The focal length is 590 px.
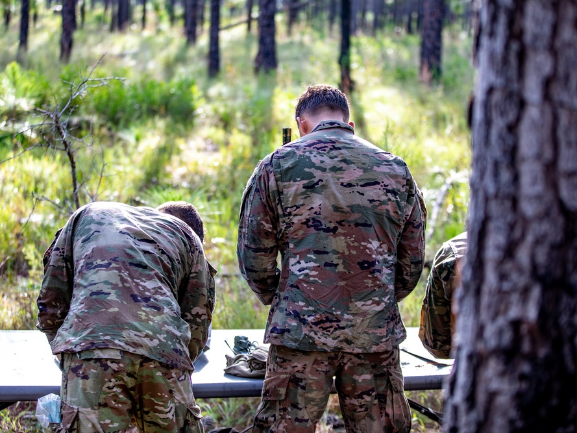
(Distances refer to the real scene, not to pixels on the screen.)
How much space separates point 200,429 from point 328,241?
1.11m

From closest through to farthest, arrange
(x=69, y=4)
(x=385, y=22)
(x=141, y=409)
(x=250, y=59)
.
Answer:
(x=141, y=409), (x=69, y=4), (x=250, y=59), (x=385, y=22)

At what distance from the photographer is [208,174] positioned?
26.9 ft

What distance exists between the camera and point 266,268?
300cm

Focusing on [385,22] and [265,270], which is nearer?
[265,270]

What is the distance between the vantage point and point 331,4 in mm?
30664

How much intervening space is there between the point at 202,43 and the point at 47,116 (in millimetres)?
16919

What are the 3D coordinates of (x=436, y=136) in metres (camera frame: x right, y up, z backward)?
(2.53, 1.38, -10.13)

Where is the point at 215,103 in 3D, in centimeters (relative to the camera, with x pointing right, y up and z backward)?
(-135, 209, -1088)

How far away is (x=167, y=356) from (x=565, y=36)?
78.7 inches

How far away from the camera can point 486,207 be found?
148cm

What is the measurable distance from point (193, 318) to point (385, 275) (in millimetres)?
998

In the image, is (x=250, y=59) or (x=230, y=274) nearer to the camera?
(x=230, y=274)

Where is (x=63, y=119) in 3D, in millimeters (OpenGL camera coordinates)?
(-3312, 1422, -8602)

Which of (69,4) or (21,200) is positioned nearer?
(21,200)

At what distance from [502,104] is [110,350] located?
186cm

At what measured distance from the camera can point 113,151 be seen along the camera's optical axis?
8.32 meters

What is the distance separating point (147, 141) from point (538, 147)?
26.0 ft

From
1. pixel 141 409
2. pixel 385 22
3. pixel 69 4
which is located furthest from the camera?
pixel 385 22

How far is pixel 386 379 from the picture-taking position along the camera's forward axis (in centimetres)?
292

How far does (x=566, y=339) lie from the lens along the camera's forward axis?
1.42m

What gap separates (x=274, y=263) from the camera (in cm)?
304

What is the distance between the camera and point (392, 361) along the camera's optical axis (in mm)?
2930
